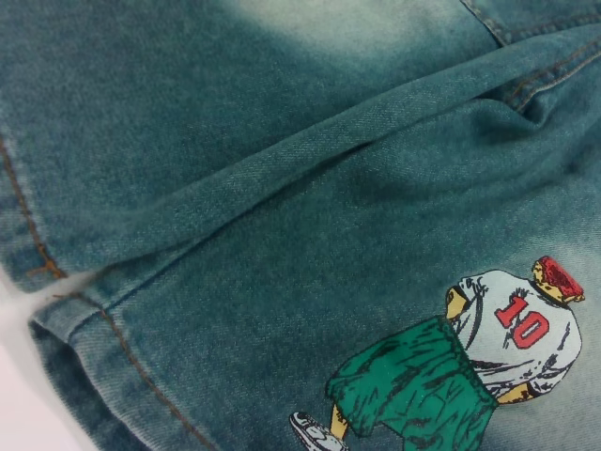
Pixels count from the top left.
How far is the surface at <449, 46> from where the picture was taken?
=> About 31.3 cm.
How far is the surface at <255, 382> from where the picture was taken?
=> About 21.4 cm.
How far is the surface at <457, 208> from where the picture was taken?
=> About 27.2 cm.
How far is the surface at <95, 263> from where the picture was taken?
=> About 20.5 cm.
How far is the surface at <302, 264> from where the picture was taken?
=> About 23.6 cm.
How far is the surface at <458, 205> from where the picture was taken?
=> About 27.3 cm.
i need the depth for the surface at <110, 225>
=> About 21.3 cm.
how far apart the surface at <449, 46> and the surface at <458, 205>
=> About 9.7 cm.
